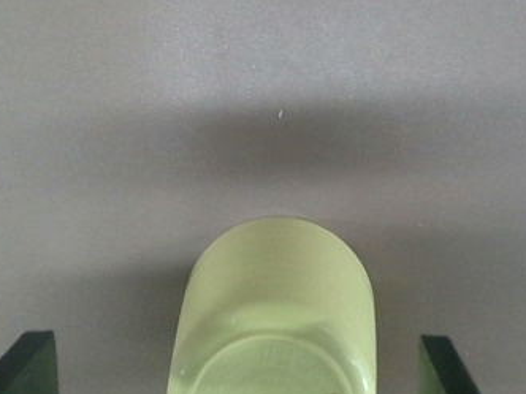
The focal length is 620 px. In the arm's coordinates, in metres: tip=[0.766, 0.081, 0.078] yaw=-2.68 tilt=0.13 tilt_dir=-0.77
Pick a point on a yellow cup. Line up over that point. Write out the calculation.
Yellow cup: at (276, 371)
Where the gripper would land: (244, 350)
Error right in the picture: about 0.009 m
Error up in the picture: about -0.004 m
Picture right, in the arm's axes = (cos(yaw), sin(yaw)) = (cos(-2.68), sin(-2.68)) = (-0.895, -0.445)
Picture up, in the arm's axes = (-sin(yaw), cos(yaw)) = (0.445, -0.895)
Move = error right * picture right + error up * picture up = 0.009 * (-0.895, -0.445) + (-0.004) * (0.445, -0.895) = (-0.010, 0.000) m
Target = tip + move = (0.766, 0.081) + (-0.010, 0.000) = (0.756, 0.081) m
Length of the move = sqrt((-0.010)^2 + 0.000^2) = 0.010 m
Lined up before moving (within 0.02 m)? 0.010 < 0.02, so yes
